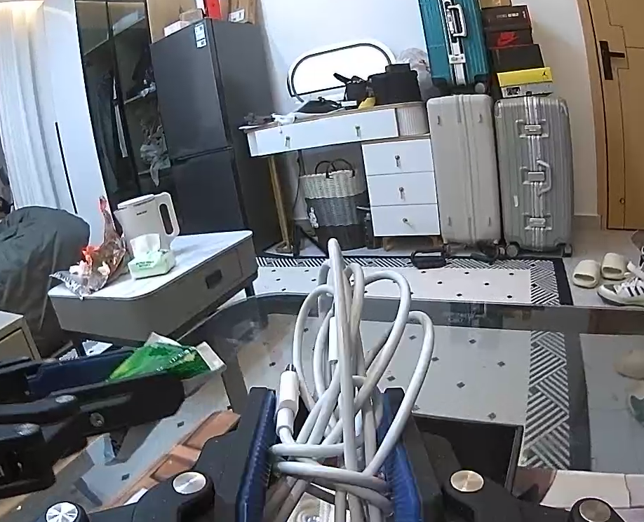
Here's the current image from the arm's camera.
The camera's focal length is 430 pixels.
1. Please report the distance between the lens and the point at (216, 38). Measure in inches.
86.2 in.
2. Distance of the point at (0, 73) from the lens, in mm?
2670 mm.
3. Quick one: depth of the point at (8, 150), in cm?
291.3 cm.
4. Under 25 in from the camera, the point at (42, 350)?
No.
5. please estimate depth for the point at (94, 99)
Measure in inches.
108.9 in.
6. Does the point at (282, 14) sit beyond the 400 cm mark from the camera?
No.
